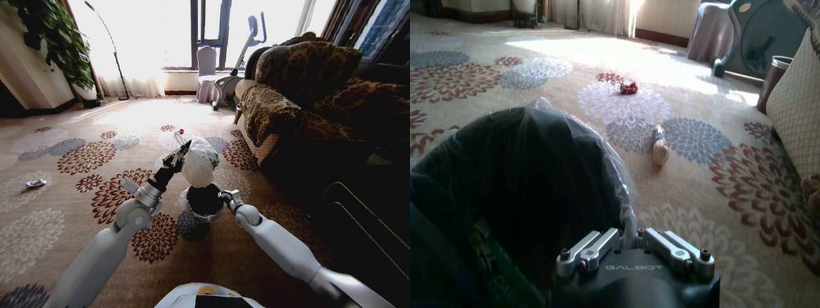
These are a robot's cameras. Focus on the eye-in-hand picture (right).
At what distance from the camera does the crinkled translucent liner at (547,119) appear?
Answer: About 20.2 cm.
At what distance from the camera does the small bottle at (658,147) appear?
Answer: About 84.8 cm.
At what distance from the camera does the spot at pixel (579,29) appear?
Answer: About 294.3 cm.
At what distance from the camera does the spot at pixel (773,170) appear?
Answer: About 91.5 cm.
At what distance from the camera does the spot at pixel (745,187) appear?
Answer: About 81.0 cm.
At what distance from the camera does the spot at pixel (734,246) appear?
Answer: About 61.2 cm.
